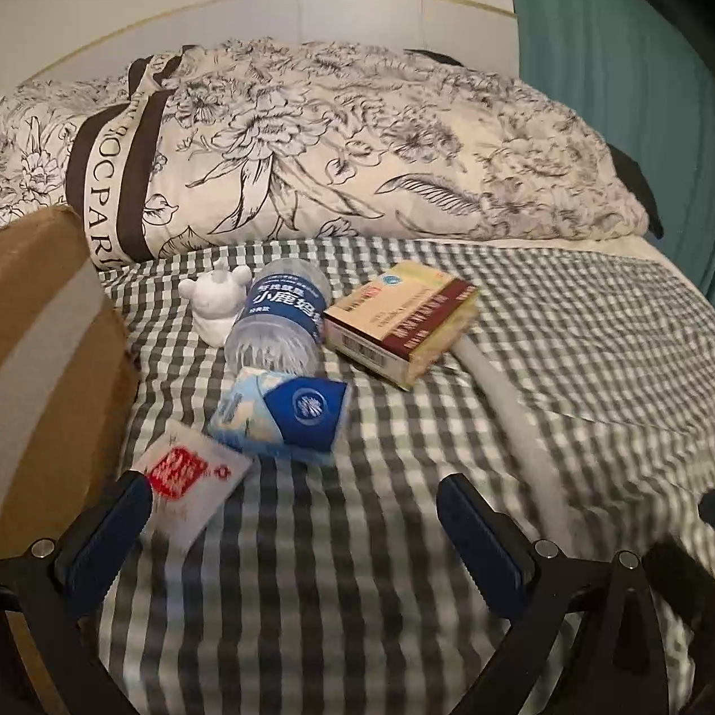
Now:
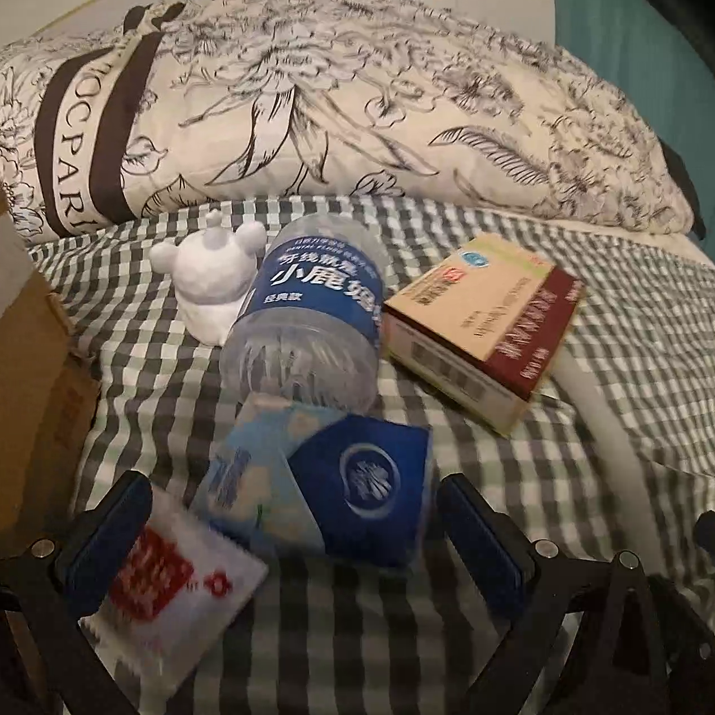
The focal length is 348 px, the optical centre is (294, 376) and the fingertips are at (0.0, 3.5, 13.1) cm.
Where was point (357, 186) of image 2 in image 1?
[320, 231]
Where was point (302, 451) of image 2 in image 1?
[271, 393]
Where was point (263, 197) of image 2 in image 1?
[250, 242]
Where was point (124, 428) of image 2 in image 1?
[159, 398]
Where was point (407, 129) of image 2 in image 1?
[357, 183]
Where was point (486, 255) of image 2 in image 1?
[401, 276]
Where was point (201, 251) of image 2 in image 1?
[210, 284]
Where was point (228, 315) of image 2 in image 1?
[227, 325]
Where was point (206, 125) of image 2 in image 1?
[206, 187]
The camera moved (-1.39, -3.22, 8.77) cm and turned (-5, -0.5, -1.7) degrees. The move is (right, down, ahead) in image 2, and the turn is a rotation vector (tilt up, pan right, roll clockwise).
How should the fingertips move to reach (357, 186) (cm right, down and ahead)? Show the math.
Match in image 1: (320, 231)
Lens distortion: too large to triangulate
Estimated depth ≈ 24.1 cm
Right of the camera ≈ 5.0 cm
Down from the camera ≈ -14.9 cm
Offset = (right, down, depth) − fingertips = (5.0, -14.9, 24.1) − (0.0, 3.5, 13.1) = (5.0, -18.4, 11.0) cm
Is that point where the fingertips would close? no
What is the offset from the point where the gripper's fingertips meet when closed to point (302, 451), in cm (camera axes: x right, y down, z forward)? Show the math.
Match in image 1: (271, 393)
Lens distortion: small
With the camera's turn undone = (271, 393) rotated by (5, 0.5, 1.7) degrees = (274, 362)
Parallax in y = 362 − 451 = -89 px
Pixels from centre = 362 − 376 = -14 px
Depth = (focal length × move down − pixels from centre × move ahead) / parallax = (348 × (-3.22) − (-14) × 8.77) / (-89) = (-1120.56 − (-122.78)) / (-89) = -997.78 / (-89) = 11.2 cm
Right of the camera = (x − centre x) × depth / focal length = (302 − 294) × 11.2 / 348 = 0.3 cm
Down from the camera = (y − centre y) × depth / focal length = (451 − 376) × 11.2 / 348 = 2.4 cm
Offset = (right, down, depth) − fingertips = (0.3, 2.4, 11.2) − (0.0, 3.5, 13.1) = (0.3, -1.1, -1.9) cm
Is that point where the fingertips would close? maybe
